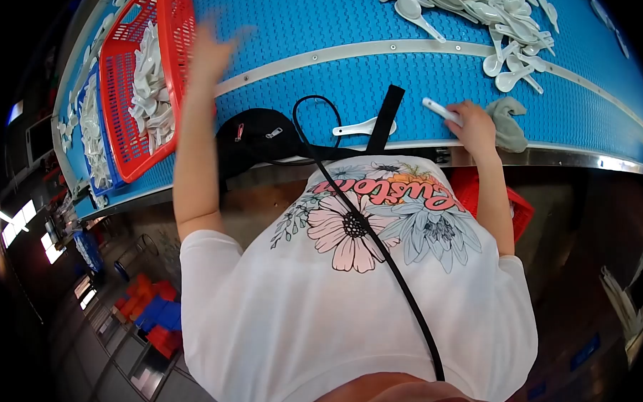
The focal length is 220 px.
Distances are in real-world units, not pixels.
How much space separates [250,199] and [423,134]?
1.196 m

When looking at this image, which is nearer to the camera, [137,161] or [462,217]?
[462,217]

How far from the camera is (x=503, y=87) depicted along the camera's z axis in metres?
0.287

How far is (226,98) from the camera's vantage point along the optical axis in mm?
459

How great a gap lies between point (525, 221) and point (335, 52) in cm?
118.1

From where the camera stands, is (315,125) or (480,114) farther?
(315,125)

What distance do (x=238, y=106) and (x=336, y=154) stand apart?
269 mm

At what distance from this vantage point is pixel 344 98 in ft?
1.349

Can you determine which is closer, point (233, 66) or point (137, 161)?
point (233, 66)

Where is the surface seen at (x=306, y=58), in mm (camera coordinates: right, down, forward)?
(-35, -297, 387)

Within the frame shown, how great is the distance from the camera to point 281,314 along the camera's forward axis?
0.532 feet

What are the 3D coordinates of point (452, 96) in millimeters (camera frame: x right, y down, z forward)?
(265, -221, 355)

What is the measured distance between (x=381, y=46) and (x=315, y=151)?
10.19 inches

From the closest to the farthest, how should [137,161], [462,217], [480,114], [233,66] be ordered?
[462,217] < [480,114] < [233,66] < [137,161]

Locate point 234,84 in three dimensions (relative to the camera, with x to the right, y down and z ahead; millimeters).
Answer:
(-209, -277, 437)

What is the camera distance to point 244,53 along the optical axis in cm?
40.2

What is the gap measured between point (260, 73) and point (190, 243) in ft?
1.243

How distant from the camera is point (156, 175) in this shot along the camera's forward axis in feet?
2.024

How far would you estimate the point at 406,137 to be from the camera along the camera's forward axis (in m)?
0.416

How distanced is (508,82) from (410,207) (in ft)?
1.298

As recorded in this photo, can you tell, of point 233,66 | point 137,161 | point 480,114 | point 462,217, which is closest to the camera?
point 462,217

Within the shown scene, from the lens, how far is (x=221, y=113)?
0.479 meters

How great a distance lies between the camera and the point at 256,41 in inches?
15.13
